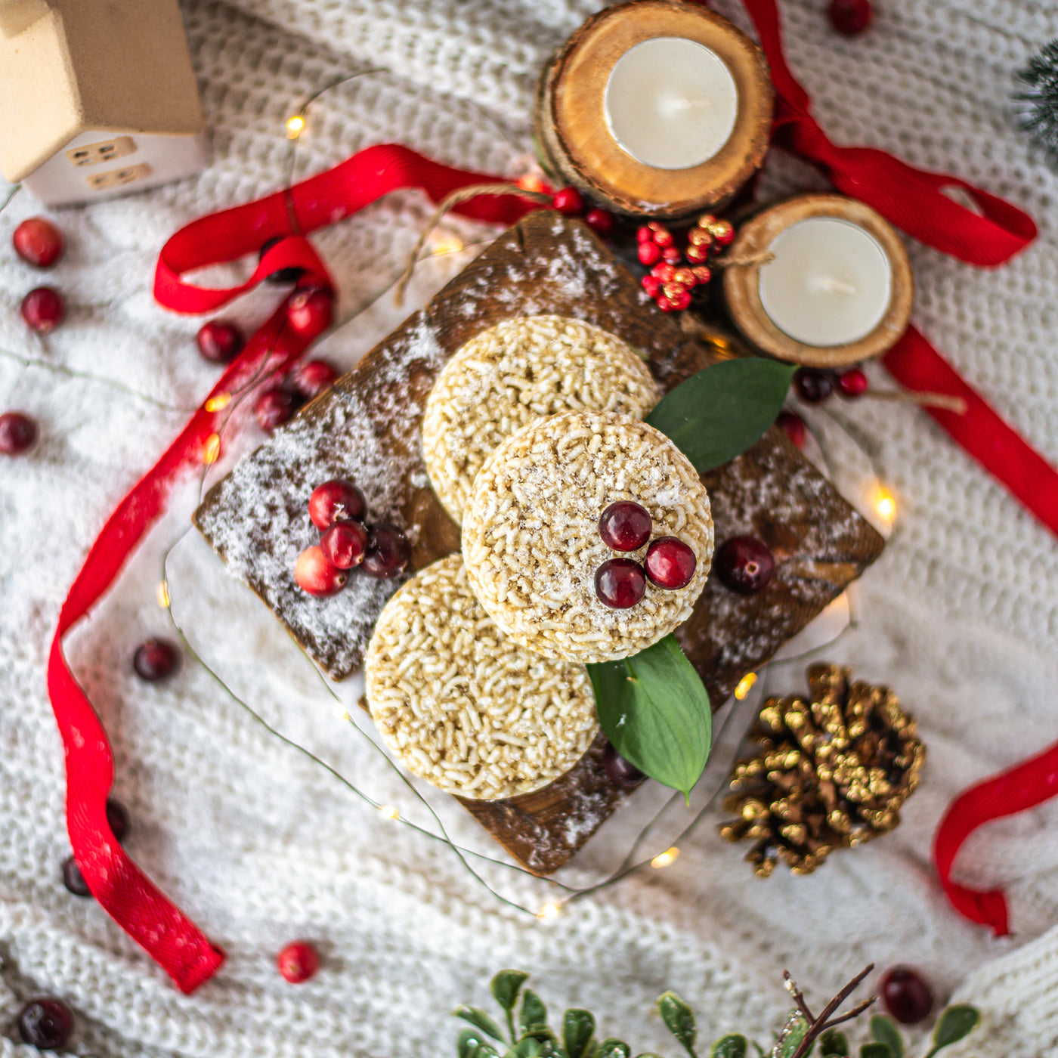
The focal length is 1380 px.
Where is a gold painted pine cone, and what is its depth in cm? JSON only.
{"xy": [823, 772], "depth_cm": 43.5}
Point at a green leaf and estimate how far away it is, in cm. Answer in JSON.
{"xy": [655, 712], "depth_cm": 39.0}
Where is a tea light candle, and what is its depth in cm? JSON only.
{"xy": [819, 282], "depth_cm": 44.5}
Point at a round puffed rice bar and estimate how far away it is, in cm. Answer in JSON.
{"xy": [564, 539], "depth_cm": 36.6}
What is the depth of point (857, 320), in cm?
44.8
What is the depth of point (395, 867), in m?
0.459
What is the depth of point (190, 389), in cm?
47.4
